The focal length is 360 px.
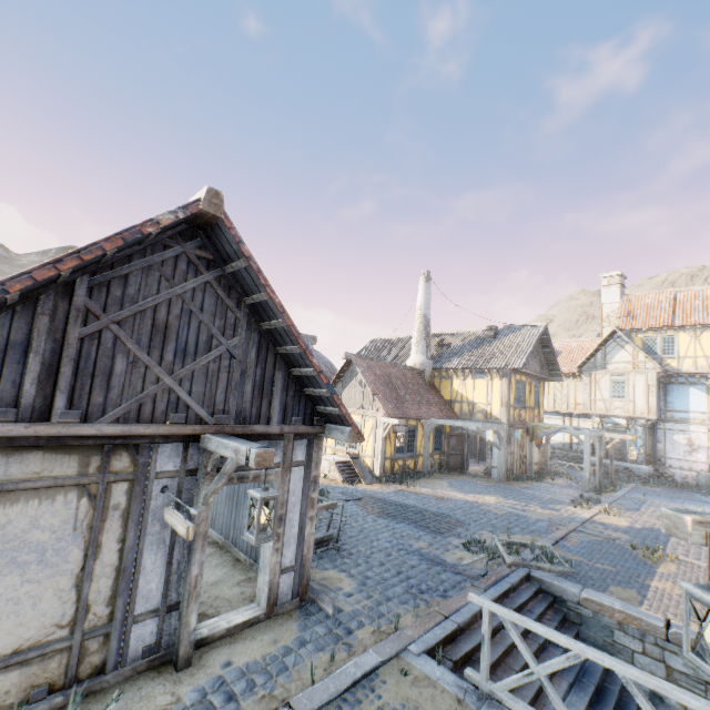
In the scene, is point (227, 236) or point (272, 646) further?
point (272, 646)

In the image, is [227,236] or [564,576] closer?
[227,236]

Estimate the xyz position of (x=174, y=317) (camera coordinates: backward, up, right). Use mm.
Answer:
(-4656, 487, -2365)

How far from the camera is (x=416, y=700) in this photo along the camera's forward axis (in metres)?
4.43

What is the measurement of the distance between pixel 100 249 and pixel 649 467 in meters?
29.5

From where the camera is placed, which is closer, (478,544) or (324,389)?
(324,389)

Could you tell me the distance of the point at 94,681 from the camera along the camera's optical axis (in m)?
4.14

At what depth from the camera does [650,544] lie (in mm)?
10922

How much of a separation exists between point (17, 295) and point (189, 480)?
2989mm

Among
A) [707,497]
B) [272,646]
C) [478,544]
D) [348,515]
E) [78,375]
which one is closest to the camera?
[78,375]

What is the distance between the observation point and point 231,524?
26.8 ft

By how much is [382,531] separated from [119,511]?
735cm

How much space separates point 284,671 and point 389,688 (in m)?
1.39

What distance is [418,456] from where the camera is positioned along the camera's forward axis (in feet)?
60.1

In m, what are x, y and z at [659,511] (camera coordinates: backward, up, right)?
(-15.03, -6.65, 12.89)

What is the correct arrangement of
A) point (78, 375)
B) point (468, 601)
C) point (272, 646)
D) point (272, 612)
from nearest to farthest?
point (78, 375) < point (272, 646) < point (272, 612) < point (468, 601)

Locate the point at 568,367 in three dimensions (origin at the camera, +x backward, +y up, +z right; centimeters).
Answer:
(-2758, -99, 1659)

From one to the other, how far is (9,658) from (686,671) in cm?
1021

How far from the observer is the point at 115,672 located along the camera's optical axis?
4.29m

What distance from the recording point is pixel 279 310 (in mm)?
5008

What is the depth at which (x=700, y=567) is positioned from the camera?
9.52m

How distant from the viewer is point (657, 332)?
23.4 meters

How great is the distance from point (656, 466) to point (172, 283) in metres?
29.4
